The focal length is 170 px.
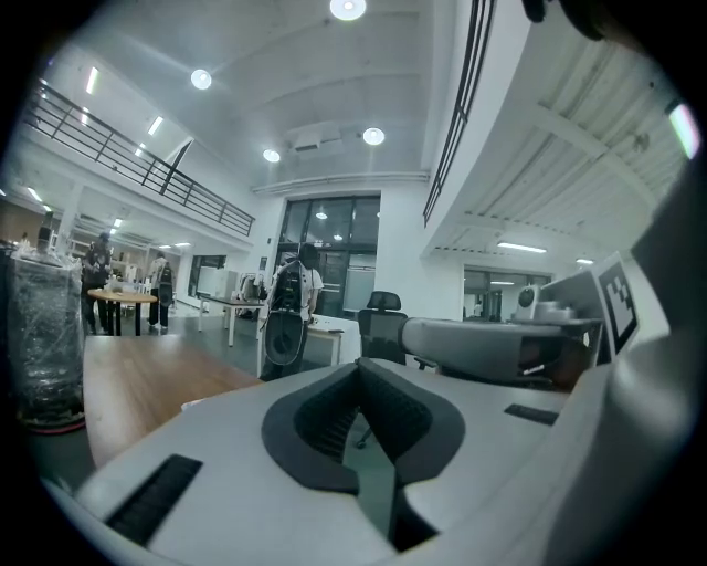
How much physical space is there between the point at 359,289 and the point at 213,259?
607.9 centimetres

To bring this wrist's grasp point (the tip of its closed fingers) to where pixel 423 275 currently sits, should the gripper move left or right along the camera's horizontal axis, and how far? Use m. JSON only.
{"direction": "right", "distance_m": 1.800}

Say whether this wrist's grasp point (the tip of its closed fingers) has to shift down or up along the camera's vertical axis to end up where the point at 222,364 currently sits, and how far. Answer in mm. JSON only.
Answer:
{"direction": "down", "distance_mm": 322}

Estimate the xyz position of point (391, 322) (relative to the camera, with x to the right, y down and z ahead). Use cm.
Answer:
(34.8, 40.1, 155.3)

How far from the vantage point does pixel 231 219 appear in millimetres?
4459

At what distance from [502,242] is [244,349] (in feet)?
16.13

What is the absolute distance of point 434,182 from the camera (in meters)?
3.04

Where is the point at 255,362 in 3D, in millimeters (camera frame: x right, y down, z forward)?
(-1439, 1179, 2057)

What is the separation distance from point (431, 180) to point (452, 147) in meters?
2.40

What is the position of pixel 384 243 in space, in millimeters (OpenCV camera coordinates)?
(820, -1024, 4507)

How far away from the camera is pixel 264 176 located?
16.254ft

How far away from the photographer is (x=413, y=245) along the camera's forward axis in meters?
4.36

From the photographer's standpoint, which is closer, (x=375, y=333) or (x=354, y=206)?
(x=375, y=333)

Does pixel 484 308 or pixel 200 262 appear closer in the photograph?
pixel 484 308

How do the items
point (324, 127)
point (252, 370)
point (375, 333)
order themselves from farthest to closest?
1. point (324, 127)
2. point (252, 370)
3. point (375, 333)

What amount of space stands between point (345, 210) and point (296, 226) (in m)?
1.75

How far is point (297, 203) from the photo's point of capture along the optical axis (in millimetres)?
5522

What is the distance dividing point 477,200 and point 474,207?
187mm

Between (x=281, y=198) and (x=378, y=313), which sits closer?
(x=378, y=313)

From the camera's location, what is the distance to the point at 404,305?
4.21 m

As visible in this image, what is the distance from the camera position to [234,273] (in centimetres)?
502.9

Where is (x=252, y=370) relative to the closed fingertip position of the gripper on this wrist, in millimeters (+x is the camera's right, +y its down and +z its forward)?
(-1335, 1113, 1684)

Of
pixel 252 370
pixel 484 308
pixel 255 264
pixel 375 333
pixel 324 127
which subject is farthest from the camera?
pixel 255 264

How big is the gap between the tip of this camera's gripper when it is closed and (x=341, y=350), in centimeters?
158.8

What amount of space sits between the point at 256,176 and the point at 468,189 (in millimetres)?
6470

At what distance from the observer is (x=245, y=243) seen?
501.6 cm

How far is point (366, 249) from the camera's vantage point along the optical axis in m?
4.83
